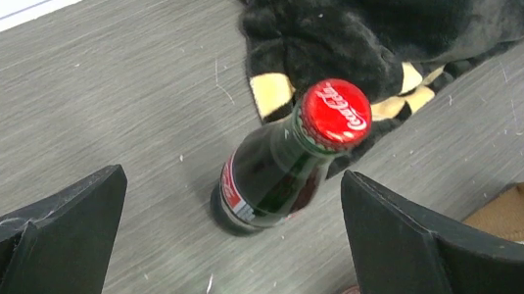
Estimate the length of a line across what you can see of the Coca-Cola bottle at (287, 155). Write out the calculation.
Physical span ≈ 4.3 cm
Opposite edges: (258, 128), (318, 183)
Apparent span = √((318 − 258)² + (183 − 128)²) = 81 px
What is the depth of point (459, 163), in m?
0.419
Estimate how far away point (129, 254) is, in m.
0.341
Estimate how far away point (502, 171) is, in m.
0.423
